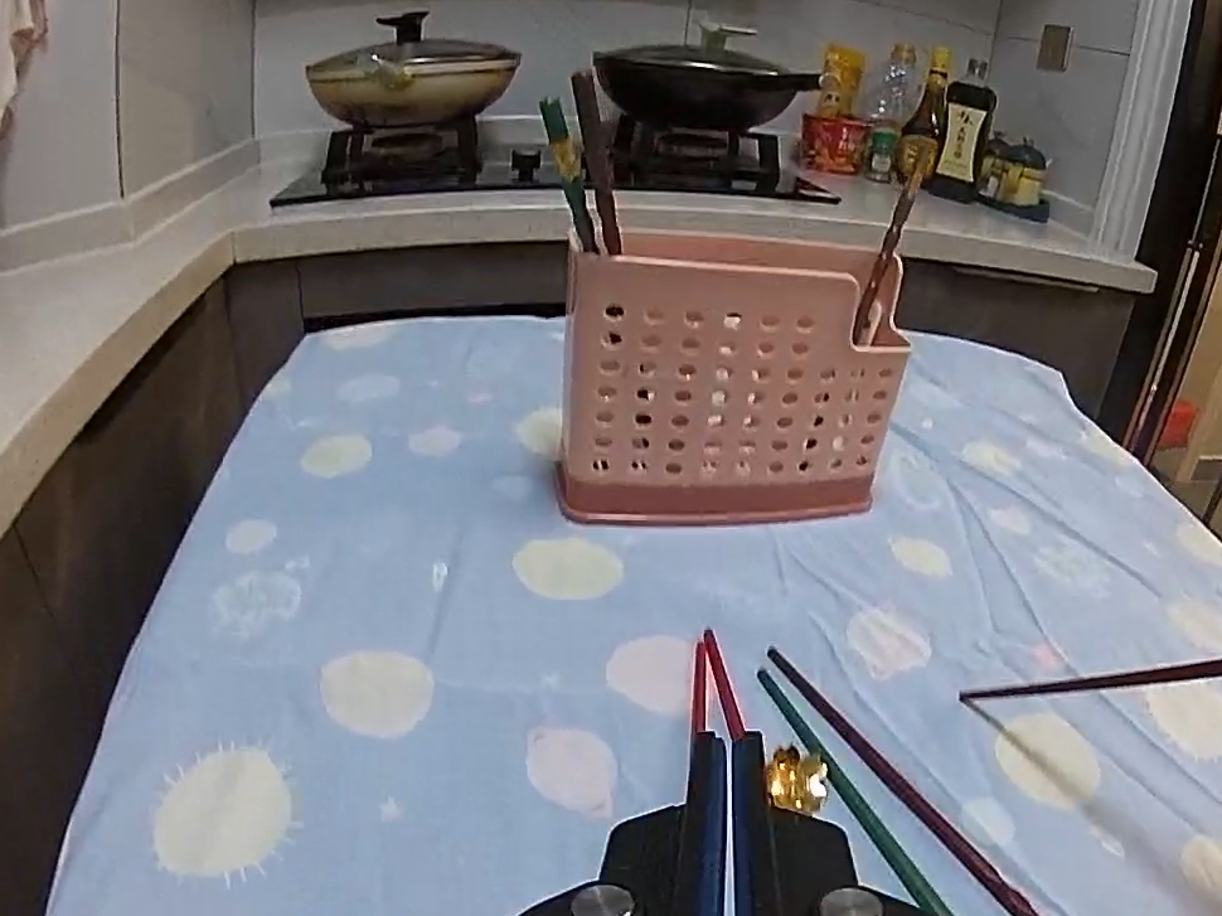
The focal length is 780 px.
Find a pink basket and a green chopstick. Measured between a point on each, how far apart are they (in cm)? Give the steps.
Pink basket: pixel (723, 395), depth ~ 38.8 cm
Green chopstick: pixel (912, 878), depth ~ 25.6 cm
Difference in the image plane ~ 20.8 cm
Depth difference = 38.8 - 25.6 = 13.2 cm
Straight-line distance = sqrt(difference in the image plane**2 + depth difference**2) = sqrt(20.8**2 + 13.2**2) = 24.6 cm
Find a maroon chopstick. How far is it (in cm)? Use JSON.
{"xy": [926, 810], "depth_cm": 28.1}
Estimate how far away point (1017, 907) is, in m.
0.248
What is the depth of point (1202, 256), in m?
1.006
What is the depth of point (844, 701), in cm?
32.8
